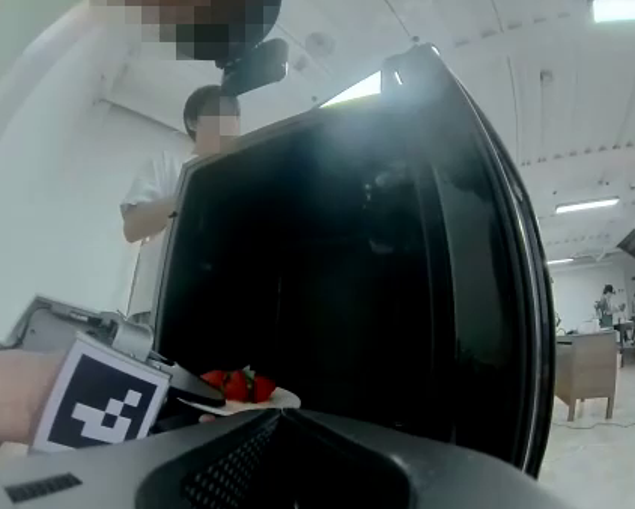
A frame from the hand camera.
Question: How much distance separates the camera from the spot at [155, 298]? In inches, please. Tell me briefly.
Answer: Around 10.7 inches.

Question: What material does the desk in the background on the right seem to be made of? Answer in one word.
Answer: Wood

Question: Okay, the plate at [262, 401] versus the spot at [121, 437]: which one's closer to the camera? Tell me briefly.
Answer: Looks like the spot at [121, 437].

Question: Which sits closer to the camera, the spot at [125, 210] or the spot at [291, 122], in this frame? Tell me briefly.
Answer: Closer: the spot at [291, 122]

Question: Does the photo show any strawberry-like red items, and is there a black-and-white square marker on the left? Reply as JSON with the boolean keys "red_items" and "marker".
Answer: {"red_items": true, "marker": true}

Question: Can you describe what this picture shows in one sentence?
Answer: A wrist or gripper camera looks up at a large, dark, glossy appliance-like object, with red strawberry-like items on a pale dish in front of it and a person standing behind it in a white room.

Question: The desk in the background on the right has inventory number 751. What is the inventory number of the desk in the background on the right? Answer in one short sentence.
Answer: The desk's inventory number is 751.

Question: what is distance of the spot at [74, 297] to the camera
In inches, please. Tell me briefly.
Answer: About 42.8 inches from the camera.

